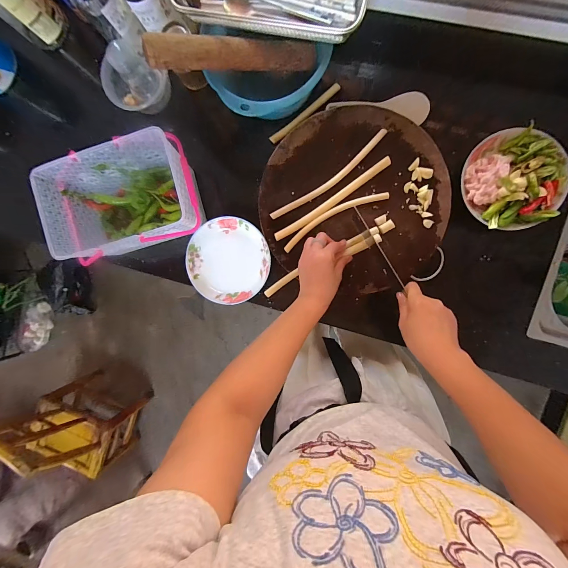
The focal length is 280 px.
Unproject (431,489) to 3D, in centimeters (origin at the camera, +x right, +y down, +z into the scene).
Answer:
(11.8, 16.5, 22.1)

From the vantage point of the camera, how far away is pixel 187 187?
0.50 m

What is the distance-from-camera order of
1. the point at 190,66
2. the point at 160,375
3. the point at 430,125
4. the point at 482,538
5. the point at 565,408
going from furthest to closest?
the point at 160,375 → the point at 565,408 → the point at 430,125 → the point at 190,66 → the point at 482,538

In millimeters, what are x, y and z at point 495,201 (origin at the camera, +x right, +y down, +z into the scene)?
(381, -148, 496)

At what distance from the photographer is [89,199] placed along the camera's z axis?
0.59 metres

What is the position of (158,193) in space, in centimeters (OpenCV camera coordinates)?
(-24.9, -17.9, 54.6)

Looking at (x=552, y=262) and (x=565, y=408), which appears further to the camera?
(x=565, y=408)

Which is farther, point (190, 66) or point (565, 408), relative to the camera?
point (565, 408)

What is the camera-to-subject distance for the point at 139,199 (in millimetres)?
522

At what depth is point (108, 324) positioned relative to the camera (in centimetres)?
153.2

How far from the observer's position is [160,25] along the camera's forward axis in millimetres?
508

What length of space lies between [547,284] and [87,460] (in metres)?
1.68

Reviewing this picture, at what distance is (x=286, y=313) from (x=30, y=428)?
1275 millimetres

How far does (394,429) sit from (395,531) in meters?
0.16

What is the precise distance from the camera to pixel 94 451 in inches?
46.68

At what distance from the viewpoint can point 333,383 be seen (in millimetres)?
447

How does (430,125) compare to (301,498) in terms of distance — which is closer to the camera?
(301,498)

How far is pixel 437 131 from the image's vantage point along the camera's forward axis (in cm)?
62.5

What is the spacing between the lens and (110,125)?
826 mm

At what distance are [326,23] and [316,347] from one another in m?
0.59

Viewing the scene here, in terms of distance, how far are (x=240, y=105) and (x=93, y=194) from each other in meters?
0.36

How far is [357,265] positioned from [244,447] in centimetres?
35.7

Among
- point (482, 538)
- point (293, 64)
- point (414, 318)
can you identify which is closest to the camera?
point (482, 538)
